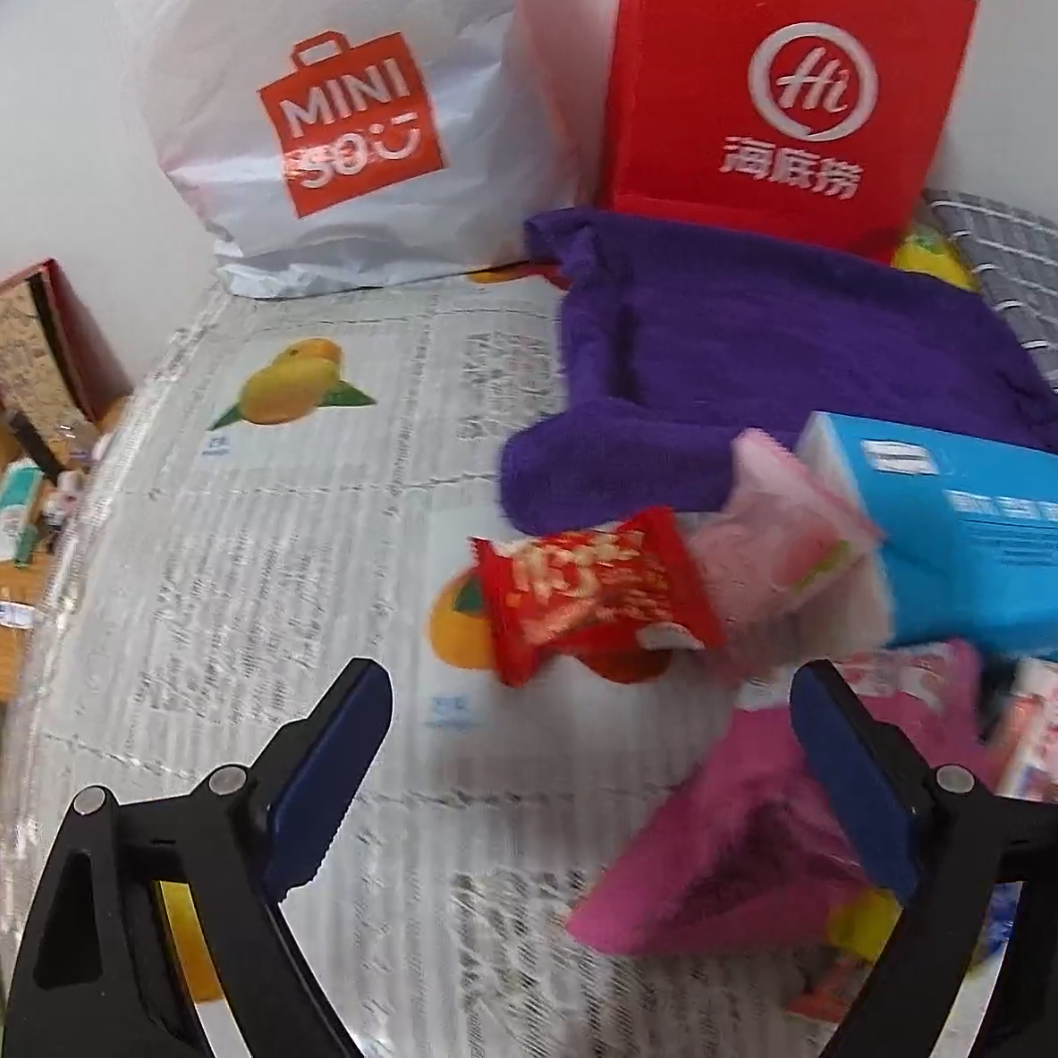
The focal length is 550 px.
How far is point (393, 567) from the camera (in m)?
0.189
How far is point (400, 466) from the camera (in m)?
0.219
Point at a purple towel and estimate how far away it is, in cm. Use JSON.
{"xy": [698, 337], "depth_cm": 29.3}
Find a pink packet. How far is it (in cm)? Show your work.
Position in the image: (787, 535)
Edge pixels: (708, 589), (818, 480)
Size in the image = sqrt((818 - 708)^2 + (589 - 480)^2) = 155 px
Physical size: about 4.8 cm
Distance from the camera = focal length * physical size / size in the image = 550 * 4.8 / 155 = 17.0 cm
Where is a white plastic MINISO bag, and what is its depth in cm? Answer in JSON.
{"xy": [344, 103], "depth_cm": 20.6}
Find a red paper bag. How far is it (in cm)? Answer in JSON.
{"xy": [787, 63], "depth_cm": 22.9}
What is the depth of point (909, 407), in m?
0.280
